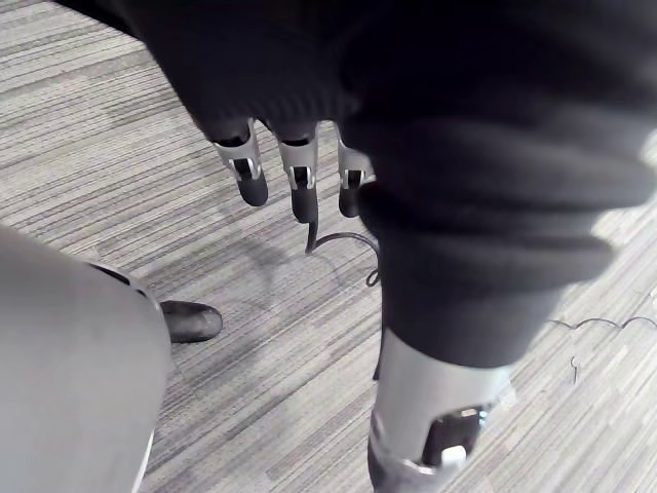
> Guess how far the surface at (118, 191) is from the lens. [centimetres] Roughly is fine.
56cm
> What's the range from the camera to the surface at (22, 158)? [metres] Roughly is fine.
0.52m
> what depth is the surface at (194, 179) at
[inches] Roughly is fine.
23in
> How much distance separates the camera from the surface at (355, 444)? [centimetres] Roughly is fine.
70cm
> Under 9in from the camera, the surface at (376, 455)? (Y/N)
Y
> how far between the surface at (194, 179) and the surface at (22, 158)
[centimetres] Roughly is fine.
27cm
